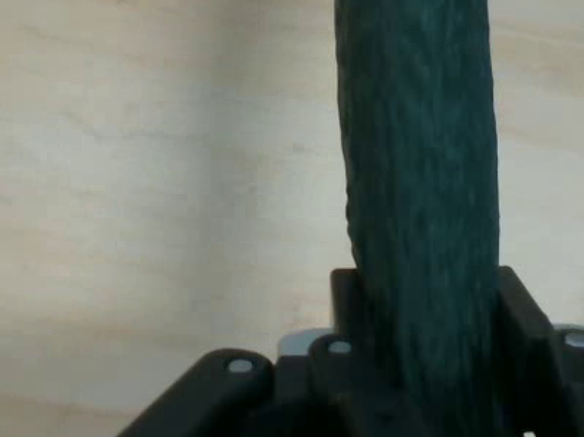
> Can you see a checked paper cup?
Nope
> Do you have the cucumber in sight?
Yep
